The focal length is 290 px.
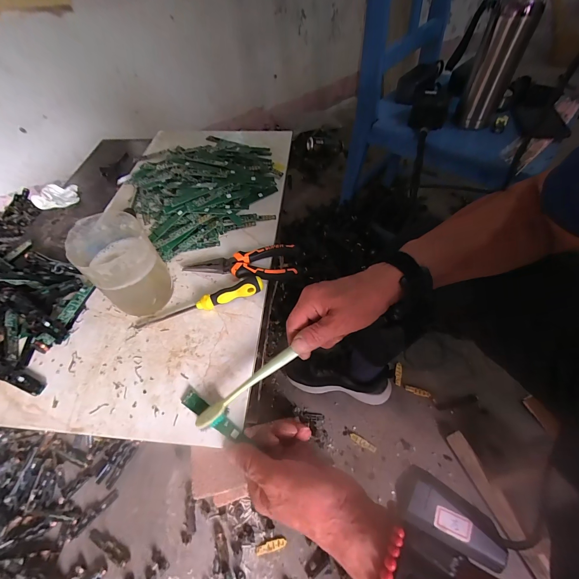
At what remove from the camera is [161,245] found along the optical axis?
0.421m

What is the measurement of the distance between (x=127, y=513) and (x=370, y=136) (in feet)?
3.115

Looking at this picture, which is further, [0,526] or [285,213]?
[285,213]

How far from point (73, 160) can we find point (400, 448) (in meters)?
1.357

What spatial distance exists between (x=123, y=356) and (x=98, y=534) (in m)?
0.512

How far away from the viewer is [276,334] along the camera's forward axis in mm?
814

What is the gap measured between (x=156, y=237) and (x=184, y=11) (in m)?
0.827

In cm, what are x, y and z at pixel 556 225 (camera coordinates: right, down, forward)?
(27.6, -6.6, 29.7)

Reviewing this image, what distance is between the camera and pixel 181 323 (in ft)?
1.156

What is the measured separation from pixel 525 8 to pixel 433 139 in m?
0.196

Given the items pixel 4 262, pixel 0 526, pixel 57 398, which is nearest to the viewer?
pixel 57 398

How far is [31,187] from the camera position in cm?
100.7

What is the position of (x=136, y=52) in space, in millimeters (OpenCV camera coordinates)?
(-470, -730, 881)

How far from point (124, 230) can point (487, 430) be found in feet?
2.581

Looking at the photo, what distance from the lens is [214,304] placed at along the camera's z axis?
1.171 ft

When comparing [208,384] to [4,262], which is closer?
[208,384]

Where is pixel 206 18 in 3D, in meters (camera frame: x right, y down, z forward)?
(-0.250, -0.814, 0.859)

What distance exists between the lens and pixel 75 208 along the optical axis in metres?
0.495

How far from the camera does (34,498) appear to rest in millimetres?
595

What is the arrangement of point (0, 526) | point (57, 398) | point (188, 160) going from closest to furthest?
point (57, 398) < point (188, 160) < point (0, 526)

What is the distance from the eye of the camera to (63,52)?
0.820 meters

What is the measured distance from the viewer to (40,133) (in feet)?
3.069

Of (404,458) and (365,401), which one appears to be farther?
(365,401)
